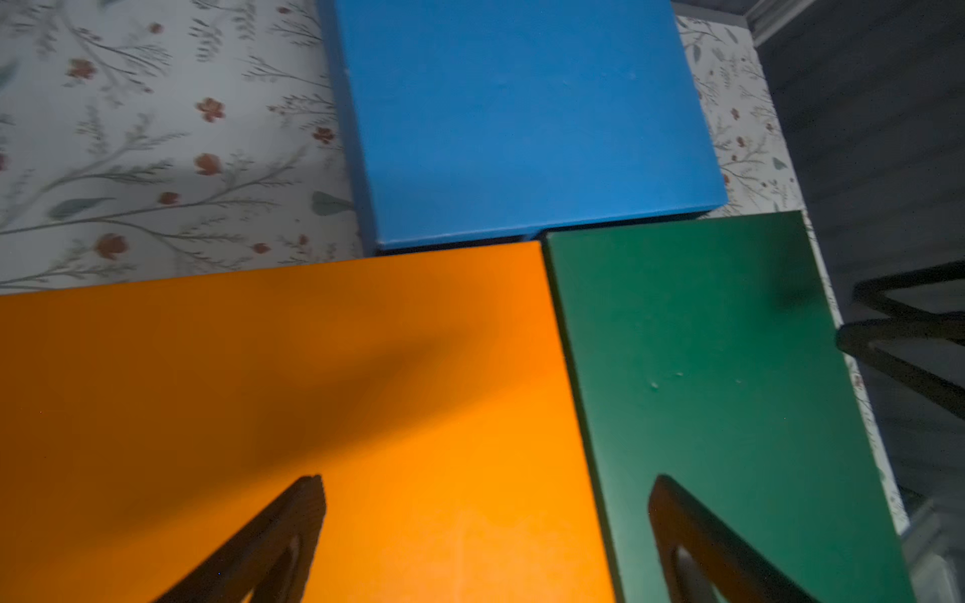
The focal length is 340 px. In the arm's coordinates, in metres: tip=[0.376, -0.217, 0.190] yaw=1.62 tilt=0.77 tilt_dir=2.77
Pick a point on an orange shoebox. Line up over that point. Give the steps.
Orange shoebox: at (380, 373)
Spot straight below the gripper: (433, 454)
Gap right in the picture ~ -0.024 m
Gap up in the picture ~ 0.031 m
Picture right, in the arm's axes = (cos(yaw), sin(yaw)) = (cos(1.62), sin(1.62)) = (-0.049, 0.999)
Picture up, in the arm's axes = (-sin(yaw), cos(yaw)) = (-0.999, -0.049)
Move = gap right * picture right + gap up * picture up = -0.024 * (-0.049, 0.999) + 0.031 * (-0.999, -0.049) = (-0.030, -0.025) m
New position = tip + move = (0.376, -0.217) + (-0.030, -0.025) = (0.346, -0.242) m
Distance to move = sqrt((-0.030)**2 + (-0.025)**2) = 0.039 m
Lined up before moving (within 0.02 m)? 0.039 >= 0.02, so no
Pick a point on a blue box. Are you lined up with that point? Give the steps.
Blue box: at (520, 118)
Spot straight below the gripper: (433, 454)
Gap right in the picture ~ 0.042 m
Gap up in the picture ~ 0.163 m
Picture right, in the arm's axes = (cos(yaw), sin(yaw)) = (cos(1.62), sin(1.62)) = (-0.049, 0.999)
Picture up, in the arm's axes = (-sin(yaw), cos(yaw)) = (-0.999, -0.049)
Move = gap right * picture right + gap up * picture up = 0.042 * (-0.049, 0.999) + 0.163 * (-0.999, -0.049) = (-0.165, 0.034) m
New position = tip + move = (0.376, -0.217) + (-0.165, 0.034) = (0.211, -0.183) m
Distance to move = sqrt((-0.165)**2 + 0.034**2) = 0.168 m
Lined up (within 0.02 m)? 0.168 >= 0.02, so no
